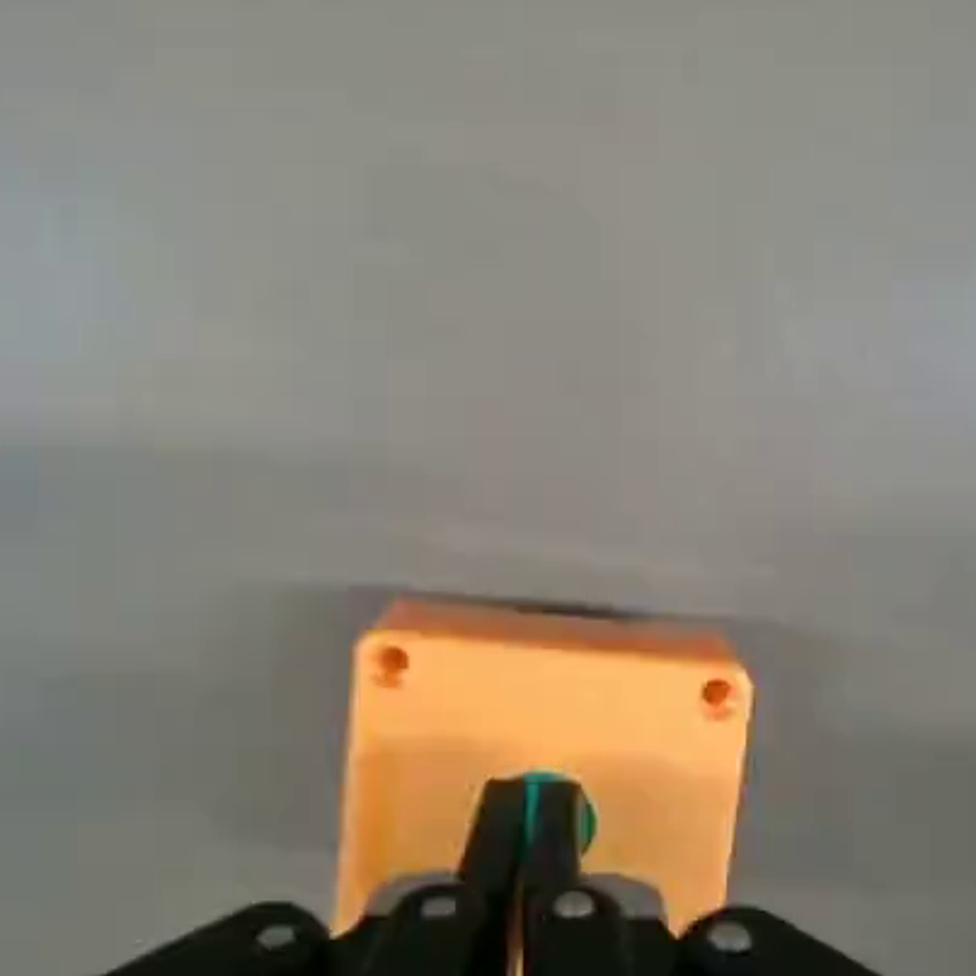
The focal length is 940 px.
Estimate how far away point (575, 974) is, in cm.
9.2
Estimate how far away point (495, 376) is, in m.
0.259
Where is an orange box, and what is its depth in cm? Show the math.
Pixel: (471, 693)
Edge pixels: (348, 761), (737, 792)
Apparent size = √((737 − 348)² + (792 − 761)²) = 390 px
Real size ≈ 7.2 cm
Depth = focal length × real size / apparent size = 940 × 7.2 / 390 = 17.4 cm
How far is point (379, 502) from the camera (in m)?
0.263
